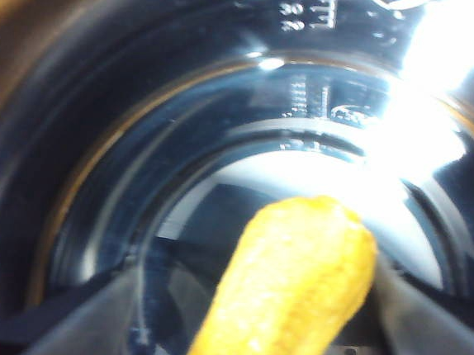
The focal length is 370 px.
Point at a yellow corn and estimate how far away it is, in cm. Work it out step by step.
Position in the image: (293, 272)
Opposite edges: (220, 281), (336, 336)
Size in the image = √((336 − 220)² + (336 − 281)²) = 128 px
Actual size ≈ 3.7 cm
Depth = focal length × actual size ÷ size in the image = 370 × 3.7 ÷ 128 = 10.7 cm
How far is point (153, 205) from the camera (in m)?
0.15
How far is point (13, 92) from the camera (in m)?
0.10
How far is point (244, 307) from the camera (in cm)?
10.4
